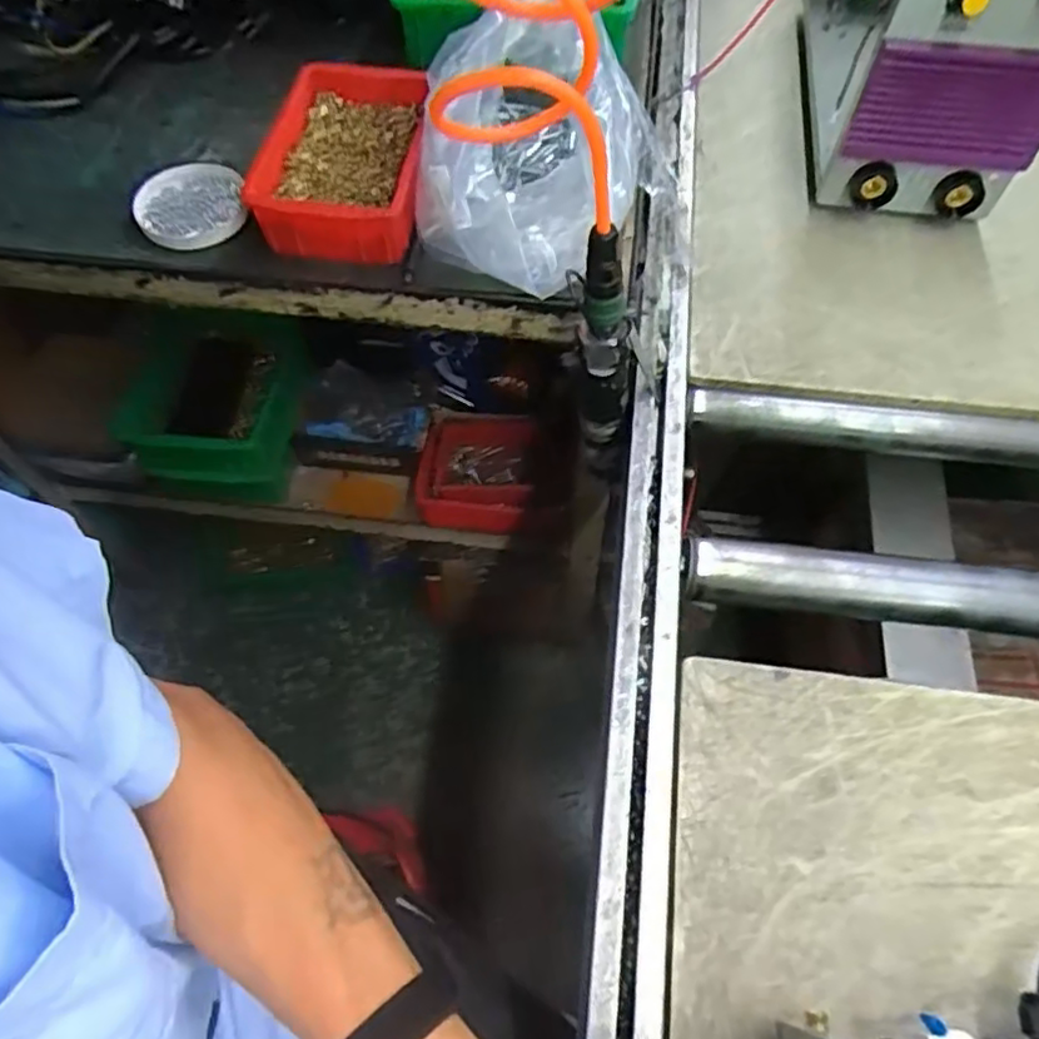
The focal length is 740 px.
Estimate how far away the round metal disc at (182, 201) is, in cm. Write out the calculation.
Opposite edges: (131, 208), (247, 208)
Real size ≈ 10.5 cm
Size in the image = 247 − 131 = 116 px
Distance = focal length × real size ÷ size in the image = 740 × 10.5 ÷ 116 = 67.0 cm
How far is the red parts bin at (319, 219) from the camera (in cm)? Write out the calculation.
Opposite edges: (334, 62), (334, 262)
Real size ≈ 17.9 cm
Size in the image = 262 − 62 = 200 px
Distance = focal length × real size ÷ size in the image = 740 × 17.9 ÷ 200 = 66.2 cm
